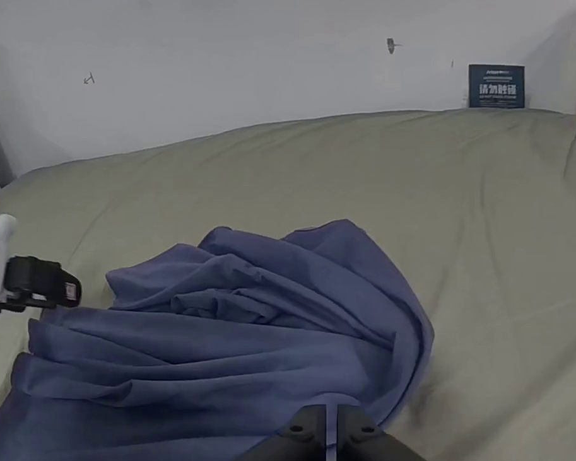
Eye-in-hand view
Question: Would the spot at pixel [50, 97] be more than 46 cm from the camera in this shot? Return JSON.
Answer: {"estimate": true}

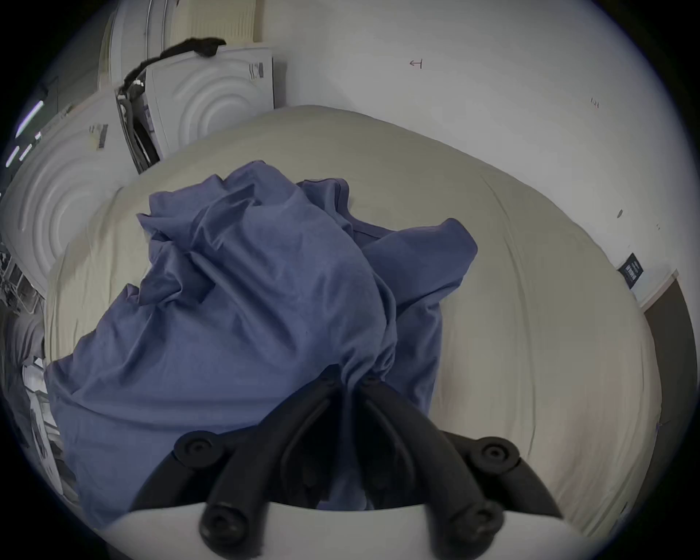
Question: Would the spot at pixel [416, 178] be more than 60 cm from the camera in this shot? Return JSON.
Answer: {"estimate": false}

